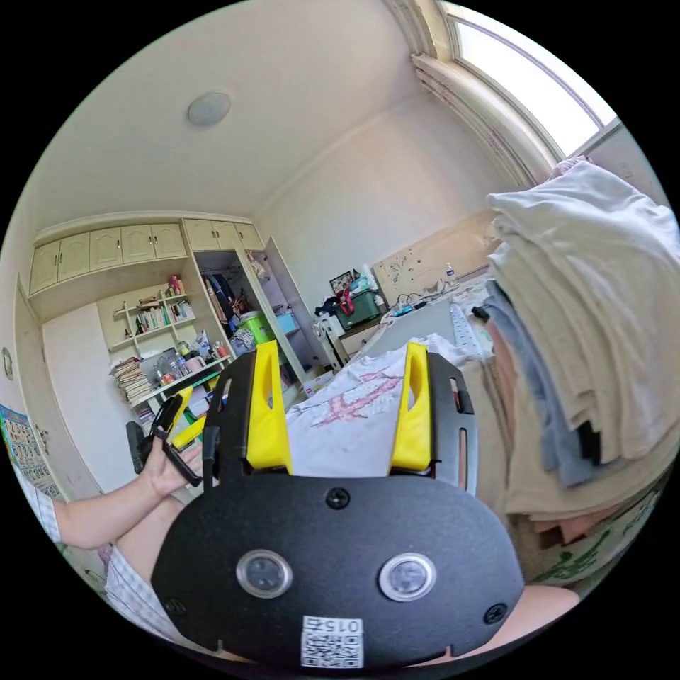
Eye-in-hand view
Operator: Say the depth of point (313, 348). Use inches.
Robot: 180.2 in.
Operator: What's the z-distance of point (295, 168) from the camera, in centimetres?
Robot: 321.3 cm.
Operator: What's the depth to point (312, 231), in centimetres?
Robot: 371.6 cm.
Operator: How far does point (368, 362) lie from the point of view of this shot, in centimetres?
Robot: 117.1 cm.
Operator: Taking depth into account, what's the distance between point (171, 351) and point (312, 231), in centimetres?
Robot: 353.3 cm.
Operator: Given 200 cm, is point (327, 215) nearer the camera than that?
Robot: Nope.
